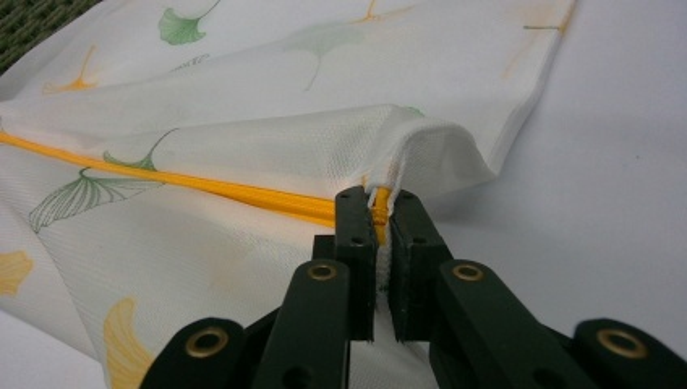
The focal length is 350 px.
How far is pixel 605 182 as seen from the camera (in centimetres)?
13.6

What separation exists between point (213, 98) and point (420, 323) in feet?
0.680

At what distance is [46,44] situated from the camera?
1.015 ft

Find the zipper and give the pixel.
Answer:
[243,190]

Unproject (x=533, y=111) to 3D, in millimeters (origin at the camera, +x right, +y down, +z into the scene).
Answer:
(88, -38, 160)

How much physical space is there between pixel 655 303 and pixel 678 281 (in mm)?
11

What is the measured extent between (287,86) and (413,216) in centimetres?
15.9

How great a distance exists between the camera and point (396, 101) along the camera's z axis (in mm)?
186

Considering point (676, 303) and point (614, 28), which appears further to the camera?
point (614, 28)

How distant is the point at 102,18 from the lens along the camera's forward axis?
0.331 meters

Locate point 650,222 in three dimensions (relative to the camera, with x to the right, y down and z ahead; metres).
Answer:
(0.110, 0.010, 0.124)

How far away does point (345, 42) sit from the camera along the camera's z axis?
0.736ft

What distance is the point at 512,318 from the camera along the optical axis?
5.7cm

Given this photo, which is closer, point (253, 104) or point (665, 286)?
point (665, 286)

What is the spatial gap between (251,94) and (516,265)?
0.178 metres

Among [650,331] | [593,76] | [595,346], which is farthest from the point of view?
[593,76]

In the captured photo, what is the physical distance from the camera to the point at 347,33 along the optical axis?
229 mm

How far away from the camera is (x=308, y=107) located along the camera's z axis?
204 millimetres
